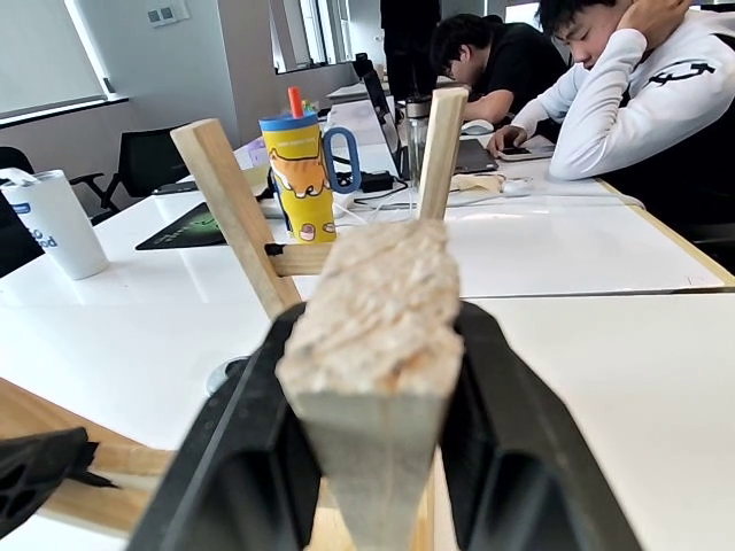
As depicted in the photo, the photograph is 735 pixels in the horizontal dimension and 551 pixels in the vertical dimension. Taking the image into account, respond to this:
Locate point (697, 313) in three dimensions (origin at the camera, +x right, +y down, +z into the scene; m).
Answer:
(0.332, 0.023, 0.357)

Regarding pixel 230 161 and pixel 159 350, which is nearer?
pixel 230 161

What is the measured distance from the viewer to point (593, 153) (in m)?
0.659

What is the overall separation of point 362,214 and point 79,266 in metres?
0.509

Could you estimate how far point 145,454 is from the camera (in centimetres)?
13.1

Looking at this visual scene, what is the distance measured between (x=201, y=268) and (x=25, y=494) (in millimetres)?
526

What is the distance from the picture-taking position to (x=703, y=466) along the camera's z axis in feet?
0.772

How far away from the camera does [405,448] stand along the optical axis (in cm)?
6.5

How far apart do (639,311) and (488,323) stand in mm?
396

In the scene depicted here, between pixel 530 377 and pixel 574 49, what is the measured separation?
3.333 ft

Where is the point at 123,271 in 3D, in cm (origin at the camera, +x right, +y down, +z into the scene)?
(-44.3, -3.6, 61.9)

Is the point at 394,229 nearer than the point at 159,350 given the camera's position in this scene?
Yes

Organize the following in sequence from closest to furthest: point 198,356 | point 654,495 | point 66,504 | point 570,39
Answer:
point 66,504 < point 654,495 < point 198,356 < point 570,39

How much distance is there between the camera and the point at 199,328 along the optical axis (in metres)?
0.441

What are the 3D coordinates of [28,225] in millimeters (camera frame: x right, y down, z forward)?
(-552, -105, 553)

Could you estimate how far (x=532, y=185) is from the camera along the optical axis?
701 mm

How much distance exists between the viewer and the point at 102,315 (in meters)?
0.498

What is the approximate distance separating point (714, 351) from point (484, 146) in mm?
842

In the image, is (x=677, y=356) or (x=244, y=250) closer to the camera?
(x=244, y=250)

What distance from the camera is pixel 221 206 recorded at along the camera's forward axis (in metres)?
0.137

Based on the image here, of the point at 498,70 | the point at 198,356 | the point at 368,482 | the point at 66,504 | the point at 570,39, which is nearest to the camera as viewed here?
the point at 368,482

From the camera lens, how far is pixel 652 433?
260 mm

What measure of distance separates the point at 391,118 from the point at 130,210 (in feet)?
2.381
